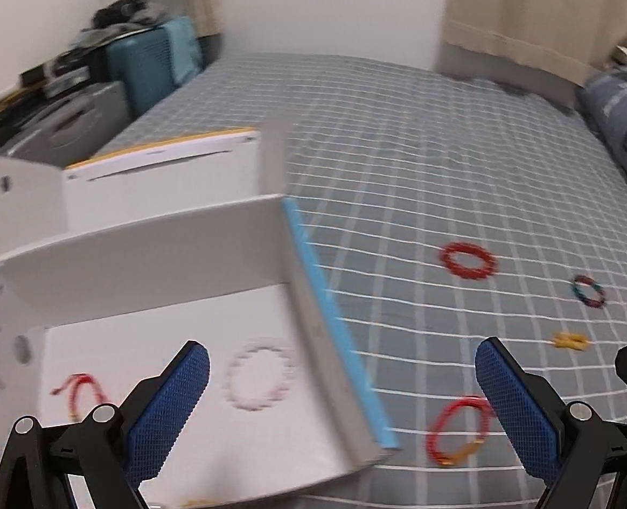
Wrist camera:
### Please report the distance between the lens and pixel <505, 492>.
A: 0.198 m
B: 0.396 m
A

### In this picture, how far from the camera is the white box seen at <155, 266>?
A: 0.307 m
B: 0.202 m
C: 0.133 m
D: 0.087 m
A

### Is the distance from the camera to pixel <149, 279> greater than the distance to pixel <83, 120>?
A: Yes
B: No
B

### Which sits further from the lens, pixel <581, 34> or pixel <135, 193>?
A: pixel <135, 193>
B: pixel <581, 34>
B

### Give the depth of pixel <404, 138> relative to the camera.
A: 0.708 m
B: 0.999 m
A

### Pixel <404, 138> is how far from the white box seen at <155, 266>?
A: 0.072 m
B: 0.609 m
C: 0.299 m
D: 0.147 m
B

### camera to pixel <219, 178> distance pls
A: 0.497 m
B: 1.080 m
A

